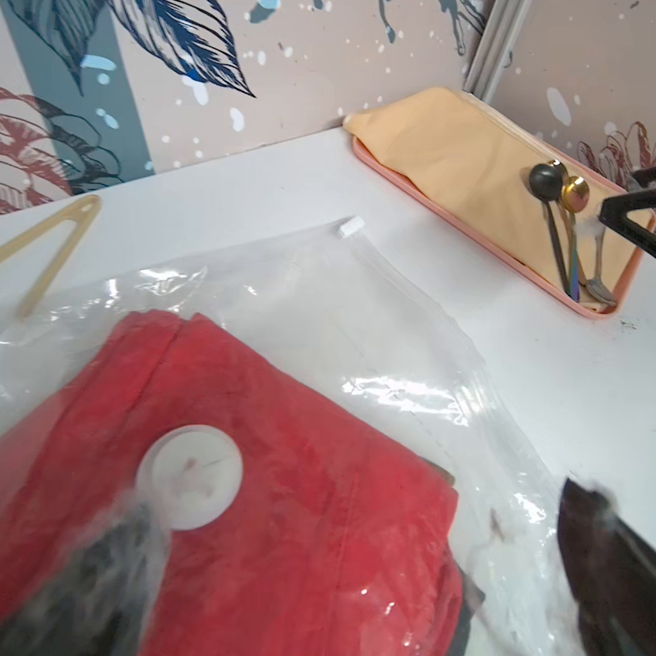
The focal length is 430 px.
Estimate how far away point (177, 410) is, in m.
0.261
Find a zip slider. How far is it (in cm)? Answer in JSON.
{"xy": [351, 226], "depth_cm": 46.6}
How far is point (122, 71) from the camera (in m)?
0.436
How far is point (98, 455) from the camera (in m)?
0.235
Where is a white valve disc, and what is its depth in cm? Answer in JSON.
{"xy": [189, 475], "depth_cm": 22.9}
